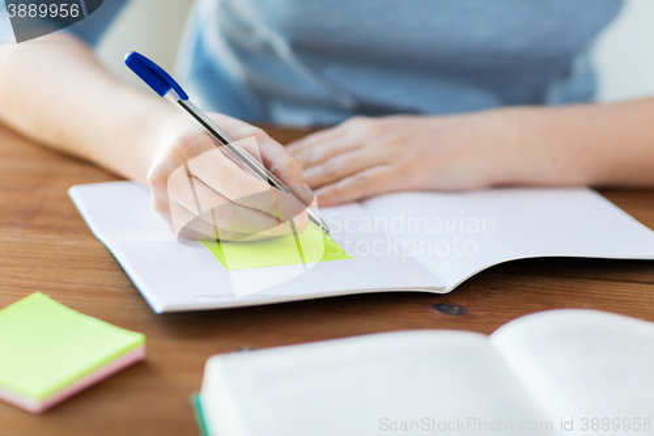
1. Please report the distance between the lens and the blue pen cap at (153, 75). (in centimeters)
42.8 cm
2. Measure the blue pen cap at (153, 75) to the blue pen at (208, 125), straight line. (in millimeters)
39 mm
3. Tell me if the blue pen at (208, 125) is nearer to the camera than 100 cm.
yes
